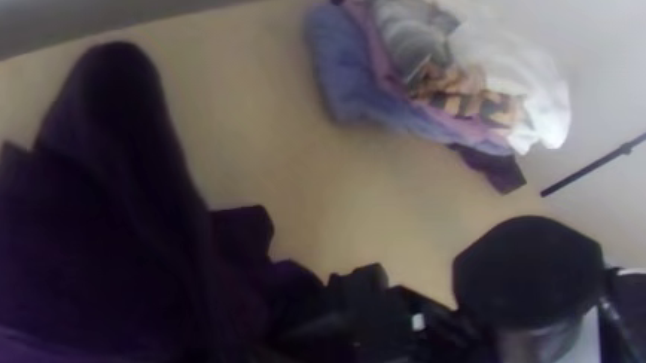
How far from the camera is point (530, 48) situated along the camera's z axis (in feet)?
2.086

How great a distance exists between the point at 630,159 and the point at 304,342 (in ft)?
3.839

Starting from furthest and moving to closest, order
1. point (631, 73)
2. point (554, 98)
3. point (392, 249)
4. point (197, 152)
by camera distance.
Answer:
point (631, 73) → point (554, 98) → point (392, 249) → point (197, 152)

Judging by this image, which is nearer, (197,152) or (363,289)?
(363,289)

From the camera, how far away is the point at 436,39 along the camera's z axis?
52.6 centimetres

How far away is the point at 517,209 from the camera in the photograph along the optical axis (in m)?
0.693

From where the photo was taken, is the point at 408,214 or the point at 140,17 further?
the point at 140,17

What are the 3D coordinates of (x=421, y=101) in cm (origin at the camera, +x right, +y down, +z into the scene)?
(10.9, -8.7, 55.1)

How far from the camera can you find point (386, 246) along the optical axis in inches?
20.05

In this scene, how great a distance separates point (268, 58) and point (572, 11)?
877 millimetres

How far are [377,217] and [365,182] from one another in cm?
4.0

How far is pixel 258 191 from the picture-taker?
45.0 cm

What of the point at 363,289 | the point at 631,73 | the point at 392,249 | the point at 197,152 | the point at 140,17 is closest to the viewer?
the point at 363,289

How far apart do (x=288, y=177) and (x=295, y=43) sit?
0.605ft

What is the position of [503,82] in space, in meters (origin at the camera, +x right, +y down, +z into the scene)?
(0.208, -0.114, 0.554)

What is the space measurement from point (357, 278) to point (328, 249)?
134 mm

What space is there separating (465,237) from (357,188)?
0.160 meters

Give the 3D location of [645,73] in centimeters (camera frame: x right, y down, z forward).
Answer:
(77.6, -26.6, 102.9)

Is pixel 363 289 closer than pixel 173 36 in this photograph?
Yes

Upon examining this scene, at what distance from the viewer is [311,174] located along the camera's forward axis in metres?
0.496

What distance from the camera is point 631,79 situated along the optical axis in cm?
106.0

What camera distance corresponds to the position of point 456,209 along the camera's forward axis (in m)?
0.604

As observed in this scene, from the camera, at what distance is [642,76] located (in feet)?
3.402
